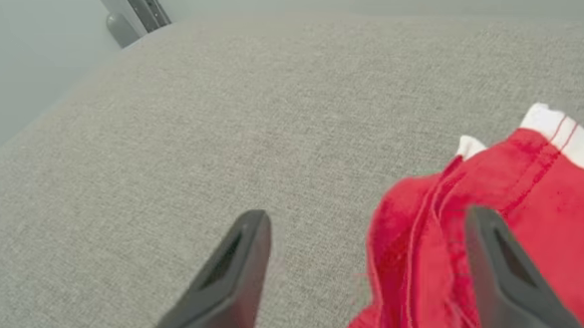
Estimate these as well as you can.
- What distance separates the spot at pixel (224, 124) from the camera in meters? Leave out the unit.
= 0.343
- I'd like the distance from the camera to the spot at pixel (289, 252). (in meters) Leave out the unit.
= 0.237
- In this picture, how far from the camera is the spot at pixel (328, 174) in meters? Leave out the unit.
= 0.266
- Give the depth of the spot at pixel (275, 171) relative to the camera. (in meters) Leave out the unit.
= 0.284
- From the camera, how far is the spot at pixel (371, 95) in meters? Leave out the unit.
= 0.307
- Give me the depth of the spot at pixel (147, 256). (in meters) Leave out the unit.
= 0.275
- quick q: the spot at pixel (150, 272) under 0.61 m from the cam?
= Yes
